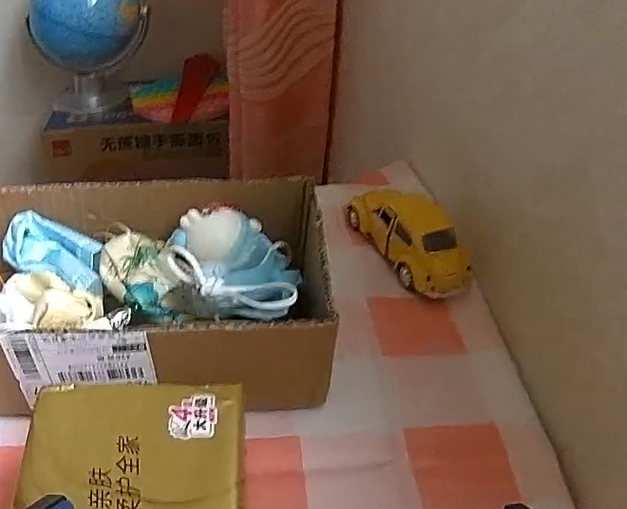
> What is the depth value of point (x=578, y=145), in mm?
320 mm.
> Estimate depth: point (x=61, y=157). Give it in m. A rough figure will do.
1.07 m or so.
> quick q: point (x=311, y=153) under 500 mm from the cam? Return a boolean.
False
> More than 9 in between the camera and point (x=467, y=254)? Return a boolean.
True
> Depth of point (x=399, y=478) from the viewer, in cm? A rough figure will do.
Its depth is about 31 cm.
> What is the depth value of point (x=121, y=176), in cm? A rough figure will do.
Close to 111 cm.
